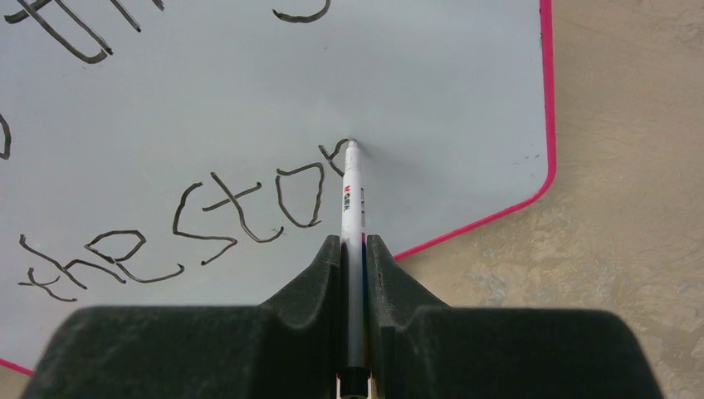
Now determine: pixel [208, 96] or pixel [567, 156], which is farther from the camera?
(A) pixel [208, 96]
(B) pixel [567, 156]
B

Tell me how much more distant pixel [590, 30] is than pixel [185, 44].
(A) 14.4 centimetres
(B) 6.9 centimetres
A

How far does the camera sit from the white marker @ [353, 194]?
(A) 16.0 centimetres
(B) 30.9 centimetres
A

